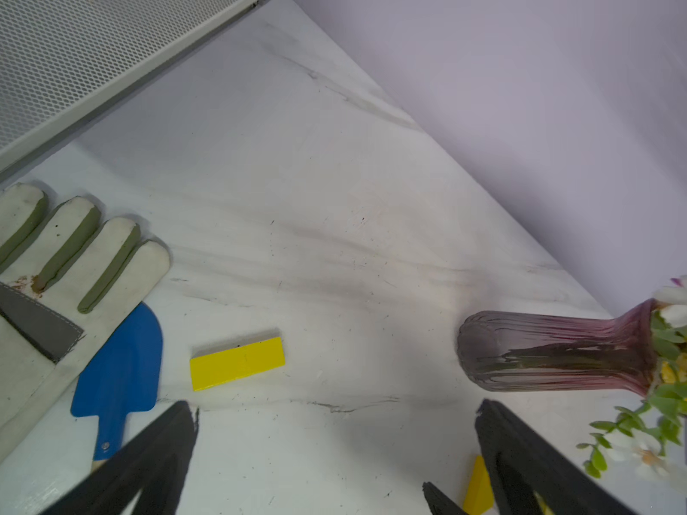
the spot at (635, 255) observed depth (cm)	52.2
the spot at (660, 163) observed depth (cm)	40.9
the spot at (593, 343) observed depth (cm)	29.6
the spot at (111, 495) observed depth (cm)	6.1
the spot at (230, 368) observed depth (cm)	29.7
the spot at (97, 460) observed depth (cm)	24.2
